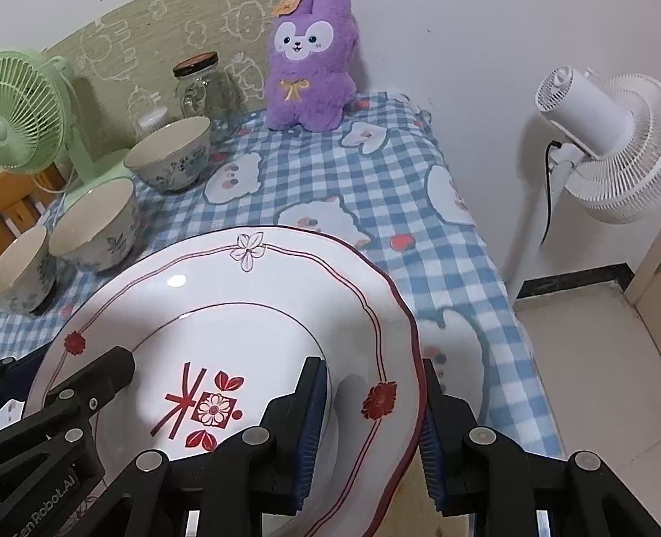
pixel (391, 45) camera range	49.9 cm
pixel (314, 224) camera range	34.6 cm
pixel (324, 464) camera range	11.0 cm
